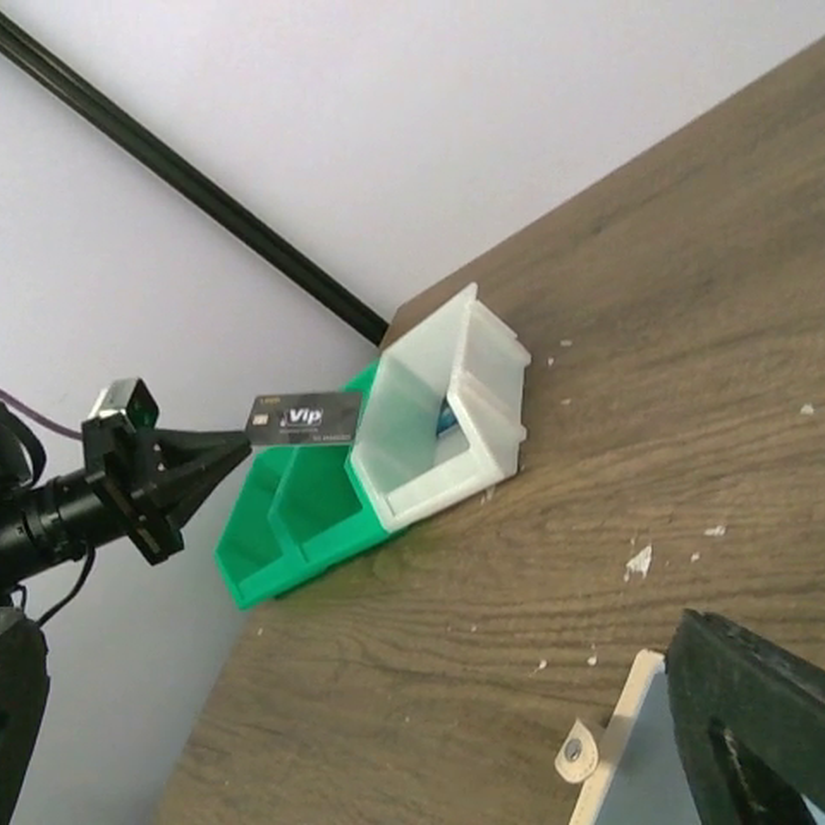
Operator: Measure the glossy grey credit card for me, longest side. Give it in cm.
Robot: ~8.3cm
